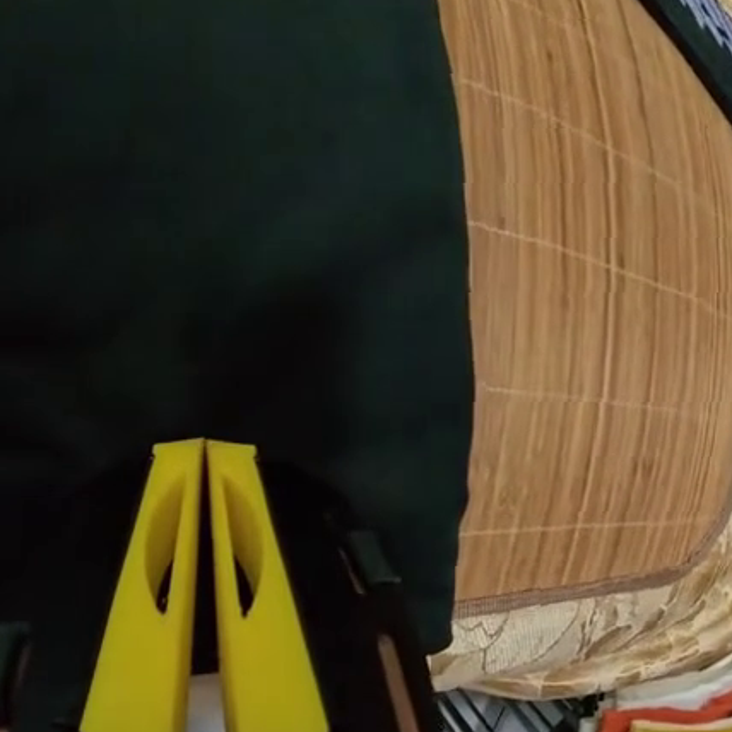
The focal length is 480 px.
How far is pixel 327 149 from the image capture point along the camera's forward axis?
20.8 centimetres

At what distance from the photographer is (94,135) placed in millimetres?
169

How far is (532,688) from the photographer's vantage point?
16.19 inches

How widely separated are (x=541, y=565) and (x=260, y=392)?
217 mm

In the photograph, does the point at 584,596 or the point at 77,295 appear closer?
the point at 77,295

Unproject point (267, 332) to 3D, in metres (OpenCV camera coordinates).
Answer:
(-0.041, -0.015, 0.201)

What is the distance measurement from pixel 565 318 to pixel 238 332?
0.623ft

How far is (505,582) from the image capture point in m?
0.279

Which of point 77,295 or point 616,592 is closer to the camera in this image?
point 77,295

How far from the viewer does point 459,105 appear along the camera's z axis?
9.66 inches

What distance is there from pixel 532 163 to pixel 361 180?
11.4 cm

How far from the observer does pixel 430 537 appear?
8.95 inches

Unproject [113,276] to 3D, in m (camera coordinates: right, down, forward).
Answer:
(-0.099, -0.040, 0.175)

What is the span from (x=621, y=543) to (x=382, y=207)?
284mm

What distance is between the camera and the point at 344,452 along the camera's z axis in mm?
216

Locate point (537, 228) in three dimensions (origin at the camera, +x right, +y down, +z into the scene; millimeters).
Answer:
(99, -78, 268)

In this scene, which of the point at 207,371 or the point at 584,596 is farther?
the point at 584,596

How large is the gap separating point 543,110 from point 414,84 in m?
0.096

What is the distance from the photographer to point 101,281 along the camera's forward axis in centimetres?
17.3

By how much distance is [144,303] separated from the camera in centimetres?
18.0

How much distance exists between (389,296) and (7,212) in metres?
0.168
